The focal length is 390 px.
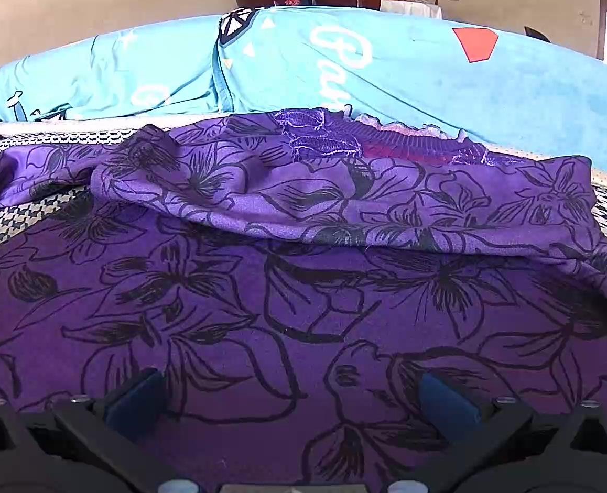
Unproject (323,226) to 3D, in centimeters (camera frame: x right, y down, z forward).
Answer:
(1.1, -1.2, 22.8)

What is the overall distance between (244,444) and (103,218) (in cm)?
22.3

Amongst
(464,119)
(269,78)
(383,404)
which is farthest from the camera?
(269,78)

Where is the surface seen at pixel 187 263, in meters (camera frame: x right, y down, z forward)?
(-0.065, 0.009, 0.215)

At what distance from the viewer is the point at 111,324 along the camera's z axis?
16.9 cm

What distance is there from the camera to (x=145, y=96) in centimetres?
53.7

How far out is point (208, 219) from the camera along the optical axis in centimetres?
23.8

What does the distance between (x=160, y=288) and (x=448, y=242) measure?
0.517ft

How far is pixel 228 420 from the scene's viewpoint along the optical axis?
0.412 feet

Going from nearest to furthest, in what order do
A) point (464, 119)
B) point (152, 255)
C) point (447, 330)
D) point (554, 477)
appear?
point (554, 477) < point (447, 330) < point (152, 255) < point (464, 119)

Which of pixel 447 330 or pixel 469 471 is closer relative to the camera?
pixel 469 471

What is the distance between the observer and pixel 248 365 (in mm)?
150

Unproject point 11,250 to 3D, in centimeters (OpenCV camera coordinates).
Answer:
(-21.2, -0.3, 22.7)

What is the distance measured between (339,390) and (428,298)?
74 mm

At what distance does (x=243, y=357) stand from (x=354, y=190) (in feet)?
0.544

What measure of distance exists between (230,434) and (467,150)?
0.353 meters

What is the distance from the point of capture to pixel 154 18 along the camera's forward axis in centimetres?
142.9

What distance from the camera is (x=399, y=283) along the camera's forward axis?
19.7cm

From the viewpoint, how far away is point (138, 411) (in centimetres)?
10.2

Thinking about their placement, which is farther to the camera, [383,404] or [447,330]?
[447,330]

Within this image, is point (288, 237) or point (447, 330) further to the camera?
point (288, 237)

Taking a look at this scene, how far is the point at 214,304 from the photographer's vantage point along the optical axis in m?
0.185

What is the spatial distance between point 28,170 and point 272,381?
1.222 ft
